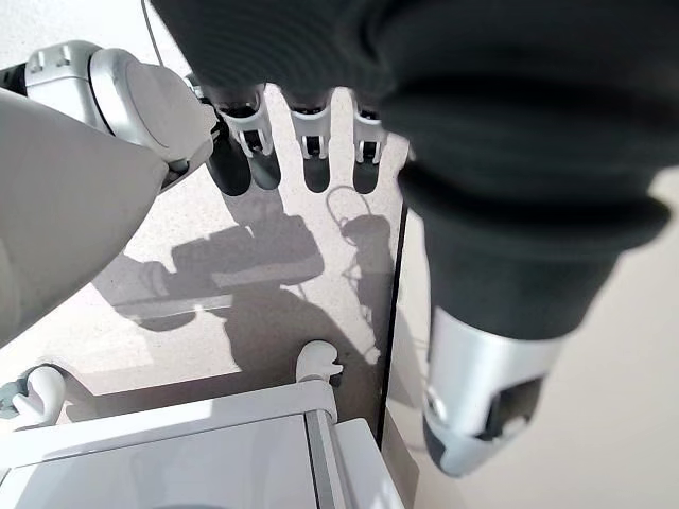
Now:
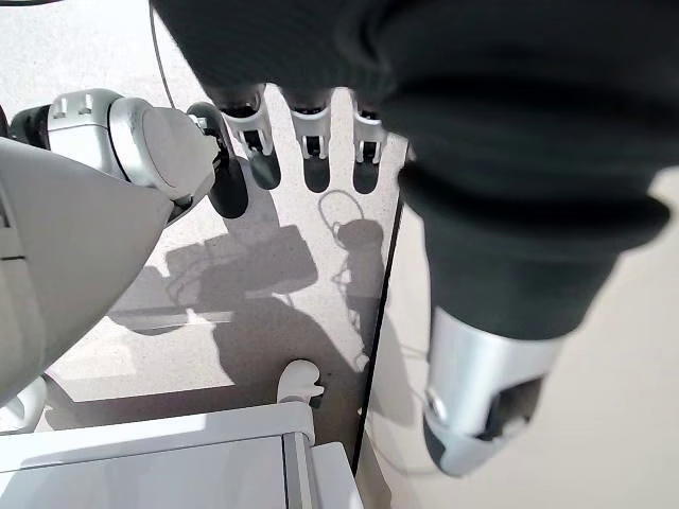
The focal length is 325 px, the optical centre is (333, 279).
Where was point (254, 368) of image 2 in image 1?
[270, 351]
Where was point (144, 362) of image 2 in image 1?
[160, 351]
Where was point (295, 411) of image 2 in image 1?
[315, 390]
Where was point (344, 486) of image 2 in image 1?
[372, 463]
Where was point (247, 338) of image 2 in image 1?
[262, 321]
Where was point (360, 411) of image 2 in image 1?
[380, 390]
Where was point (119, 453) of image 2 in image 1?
[141, 440]
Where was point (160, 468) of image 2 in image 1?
[184, 452]
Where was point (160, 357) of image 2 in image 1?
[176, 346]
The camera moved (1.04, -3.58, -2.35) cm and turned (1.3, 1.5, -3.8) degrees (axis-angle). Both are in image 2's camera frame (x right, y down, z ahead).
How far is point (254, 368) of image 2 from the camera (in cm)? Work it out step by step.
In image 1: (270, 351)
Lens distortion: small
Without the rotation = (270, 351) rotated by (-1.3, -1.5, 3.8) degrees = (256, 355)
Disparity in y = 355 - 368 = -13 px
Pixels from centre = 355 - 279 = 76 px
Depth = (focal length * move down - pixels from centre * move ahead) / disparity = (325 * (-3.58) - 76 * (-2.35)) / (-13) = (-1163.5 - (-178.6)) / (-13) = -984.9 / (-13) = 75.8 cm
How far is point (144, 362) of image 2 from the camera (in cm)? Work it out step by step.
In image 1: (160, 351)
Lens distortion: small
Without the rotation = (160, 351) rotated by (-1.3, -1.5, 3.8) degrees = (143, 348)
Disparity in y = 348 - 362 = -14 px
Pixels from centre = 348 - 279 = 69 px
Depth = (focal length * move down - pixels from centre * move ahead) / disparity = (325 * (-3.58) - 69 * (-2.35)) / (-14) = (-1163.5 - (-162.15)) / (-14) = -1001.35 / (-14) = 71.5 cm
